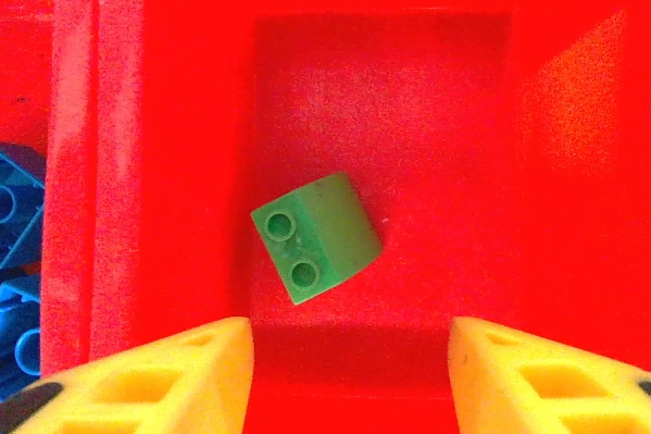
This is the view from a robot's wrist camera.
Should the hand be moved left or right to match up with the blue lego at pixel (x=23, y=166)?
=> left
Along the gripper frame's vertical axis, how far is the green block from where the gripper points?
=> 0.001 m up
Along the approach vector, what's the offset from the TCP to the green block?
=> 0.040 m
What is the forward (approach-axis) distance from the jaw tips to the blue lego at pixel (x=23, y=166)?
=> 0.059 m
